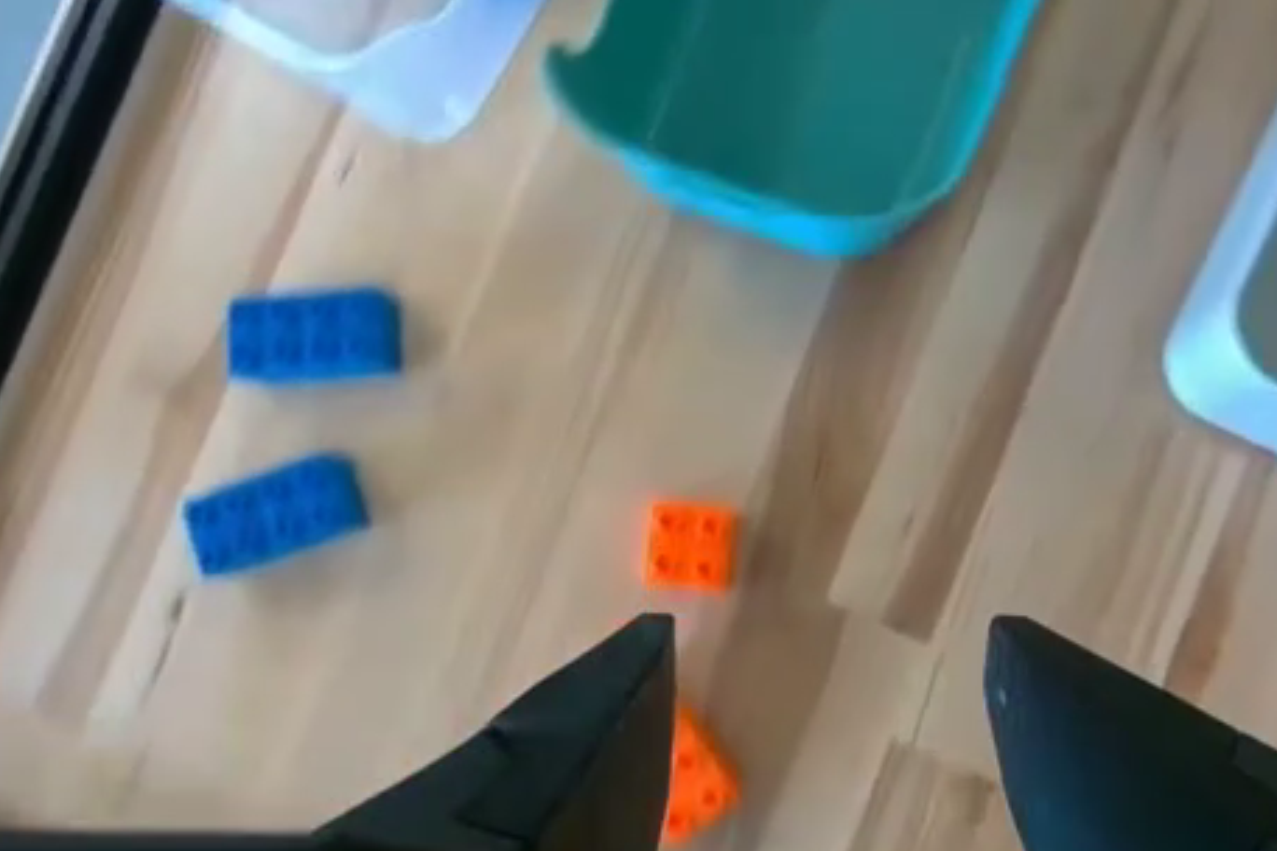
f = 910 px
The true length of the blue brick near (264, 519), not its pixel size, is 67mm.
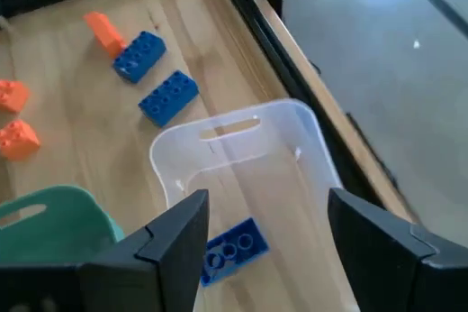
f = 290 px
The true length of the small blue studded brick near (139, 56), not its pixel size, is 66mm.
